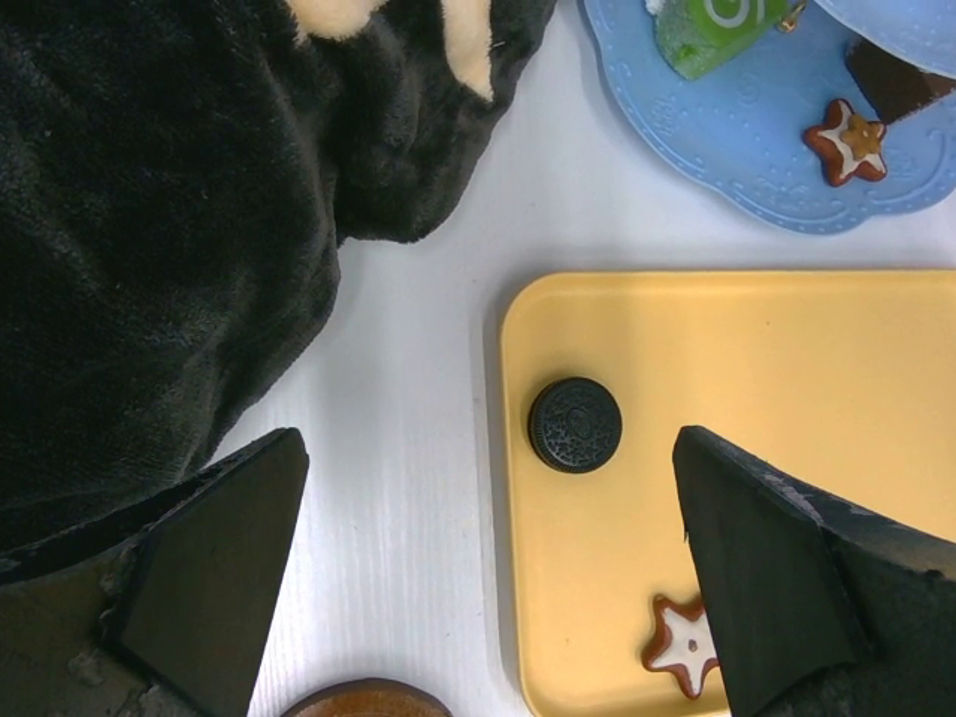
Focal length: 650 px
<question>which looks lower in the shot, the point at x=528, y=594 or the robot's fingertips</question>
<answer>The point at x=528, y=594 is lower in the shot.</answer>
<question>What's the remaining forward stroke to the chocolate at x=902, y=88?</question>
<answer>Roughly 26.1 centimeters ahead of the tips.</answer>
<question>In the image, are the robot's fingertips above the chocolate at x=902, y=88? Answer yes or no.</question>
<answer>No.</answer>
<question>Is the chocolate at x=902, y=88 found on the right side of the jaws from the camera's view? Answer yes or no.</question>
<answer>yes</answer>
